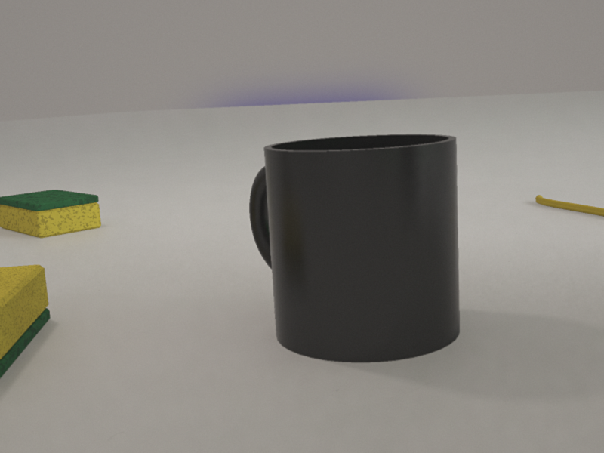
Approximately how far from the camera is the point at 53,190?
26.84 inches

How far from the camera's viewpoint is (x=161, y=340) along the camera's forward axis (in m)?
0.332

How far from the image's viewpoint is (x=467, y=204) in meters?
0.646

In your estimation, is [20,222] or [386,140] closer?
[386,140]

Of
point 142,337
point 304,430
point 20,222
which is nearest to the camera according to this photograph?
point 304,430

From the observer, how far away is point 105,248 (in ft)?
1.799

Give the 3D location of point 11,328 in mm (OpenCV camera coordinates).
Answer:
(-122, 43, 313)

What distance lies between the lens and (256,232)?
37.3 centimetres

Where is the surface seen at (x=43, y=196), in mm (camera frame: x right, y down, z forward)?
(-223, -26, 642)

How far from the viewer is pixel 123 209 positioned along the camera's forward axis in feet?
2.409

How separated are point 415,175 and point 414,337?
0.064 meters

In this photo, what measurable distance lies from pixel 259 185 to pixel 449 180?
105 mm

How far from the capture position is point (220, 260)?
0.485 metres

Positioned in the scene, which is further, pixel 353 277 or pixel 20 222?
pixel 20 222

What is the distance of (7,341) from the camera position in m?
0.306

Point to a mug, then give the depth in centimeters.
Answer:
(361, 244), 28.4 centimeters

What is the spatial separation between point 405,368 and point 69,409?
124 millimetres

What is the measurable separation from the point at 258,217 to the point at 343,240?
0.096 metres
